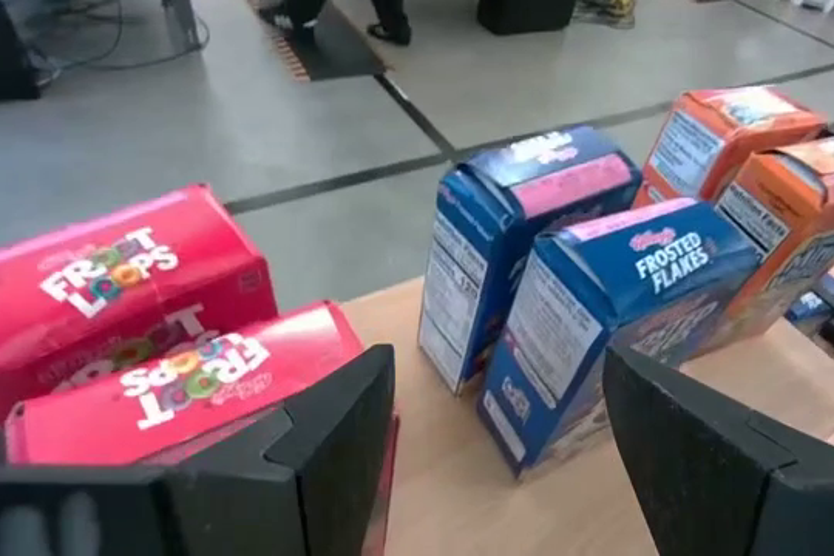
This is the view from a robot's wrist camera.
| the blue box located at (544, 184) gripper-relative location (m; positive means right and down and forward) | (0.019, -0.027, 0.082) |
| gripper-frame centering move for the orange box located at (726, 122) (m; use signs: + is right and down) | (0.119, -0.046) |
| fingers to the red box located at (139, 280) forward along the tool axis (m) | 0.024 |
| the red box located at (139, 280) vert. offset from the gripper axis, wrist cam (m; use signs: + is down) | -0.012 |
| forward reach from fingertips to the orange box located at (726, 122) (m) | 0.159 |
